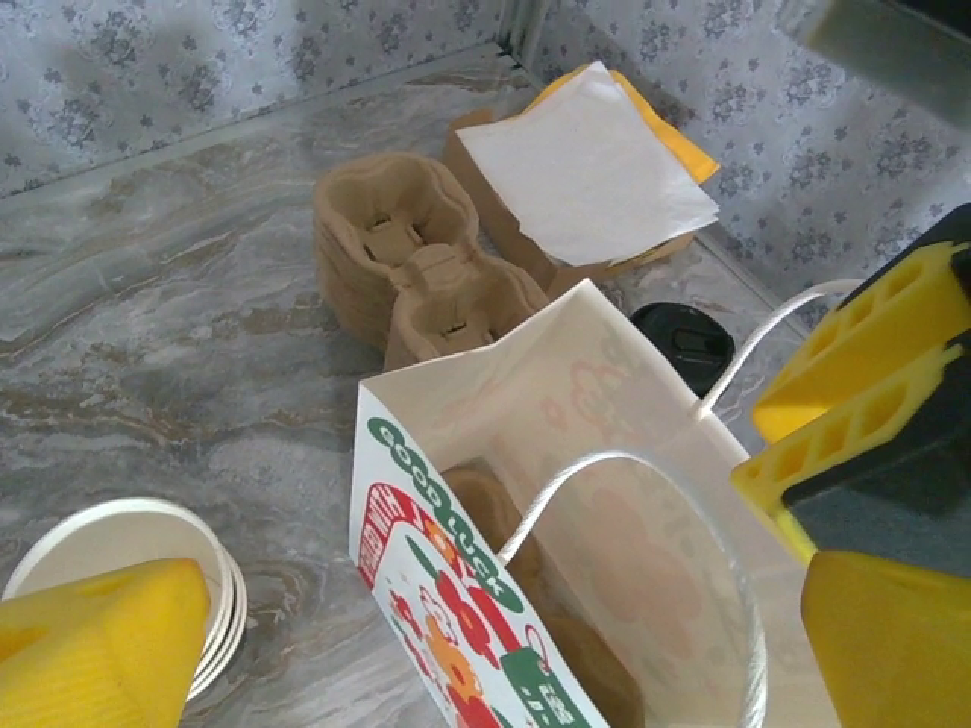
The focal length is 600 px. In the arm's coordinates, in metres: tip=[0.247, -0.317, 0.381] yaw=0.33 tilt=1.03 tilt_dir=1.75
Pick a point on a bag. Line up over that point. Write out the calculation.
Bag: pixel (659, 560)
Going straight down, the gripper lands at: (375, 701)
Error right in the image ≈ 0.131 m
Error up in the image ≈ 0.060 m
Image right, in the arm's axes = (cos(yaw), sin(yaw)) = (cos(0.33), sin(0.33)) = (0.946, 0.324)
Image up, in the arm's axes = (-sin(yaw), cos(yaw)) = (-0.324, 0.946)
Move = error right × image right + error up × image up = 0.131 × (0.946, 0.324) + 0.060 × (-0.324, 0.946) = (0.104, 0.099) m
Goal = tip + move = (0.247, -0.317) + (0.104, 0.099) = (0.351, -0.218) m
Distance to move = √(0.104² + 0.099²) = 0.144 m
Lined up before the move (within 0.02 m)? 0.144 ≥ 0.02, so no
